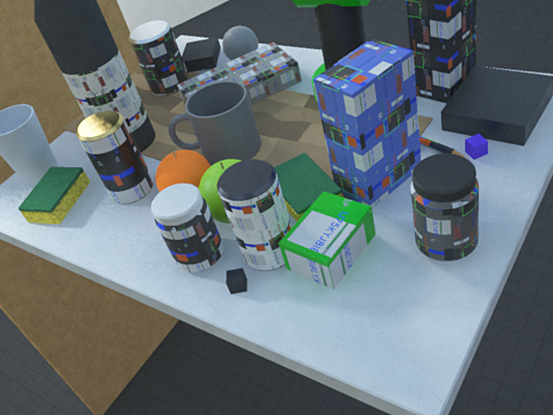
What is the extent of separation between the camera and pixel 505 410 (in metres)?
1.32

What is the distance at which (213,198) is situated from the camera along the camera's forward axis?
71.8 cm

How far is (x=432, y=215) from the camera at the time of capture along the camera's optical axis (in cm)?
59.8

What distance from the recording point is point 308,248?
64.1 cm

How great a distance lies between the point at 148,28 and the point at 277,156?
0.35m

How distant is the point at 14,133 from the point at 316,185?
0.45 m

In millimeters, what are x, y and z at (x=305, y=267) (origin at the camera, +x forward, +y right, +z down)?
(656, 32, 66)

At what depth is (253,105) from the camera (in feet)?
3.14

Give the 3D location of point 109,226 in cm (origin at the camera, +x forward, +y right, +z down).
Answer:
(81.8, -23.3, 2.7)

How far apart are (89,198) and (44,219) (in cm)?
7.0

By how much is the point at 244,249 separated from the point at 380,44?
0.28 m

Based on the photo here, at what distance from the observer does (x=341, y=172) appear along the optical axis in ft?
2.38

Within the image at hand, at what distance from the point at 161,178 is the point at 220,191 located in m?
0.17

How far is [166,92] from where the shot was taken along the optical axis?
40.72 inches

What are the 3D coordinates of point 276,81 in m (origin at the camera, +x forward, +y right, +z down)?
(0.954, -0.001, -0.204)

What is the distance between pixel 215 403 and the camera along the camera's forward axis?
148.8 centimetres

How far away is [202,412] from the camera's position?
147.8 centimetres

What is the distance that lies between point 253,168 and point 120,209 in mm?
285
